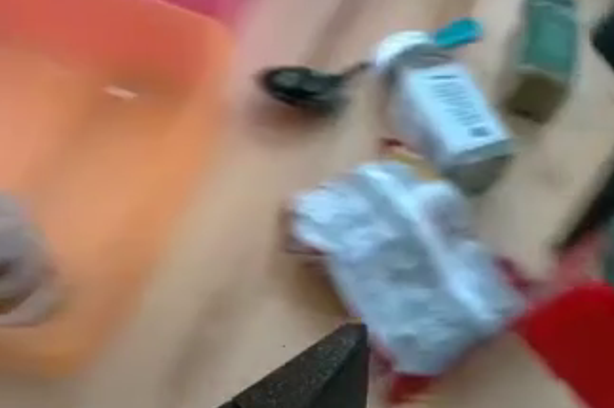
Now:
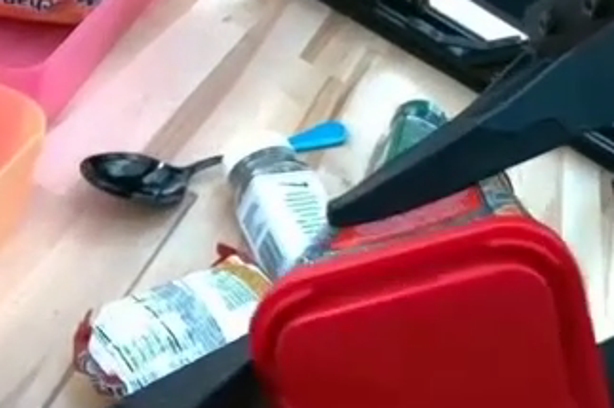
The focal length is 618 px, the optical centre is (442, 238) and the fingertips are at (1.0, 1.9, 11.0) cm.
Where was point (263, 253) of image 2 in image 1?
[423, 142]
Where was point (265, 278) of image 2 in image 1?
[429, 163]
